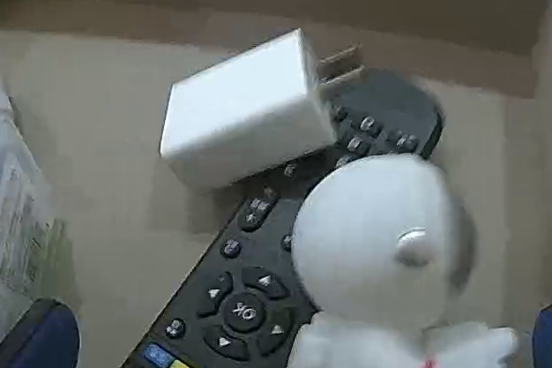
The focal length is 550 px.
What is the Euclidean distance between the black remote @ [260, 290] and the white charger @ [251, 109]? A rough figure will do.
I get 0.05 m.
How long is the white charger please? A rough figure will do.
I make the white charger about 0.07 m.
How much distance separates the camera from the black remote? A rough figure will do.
About 0.15 m.
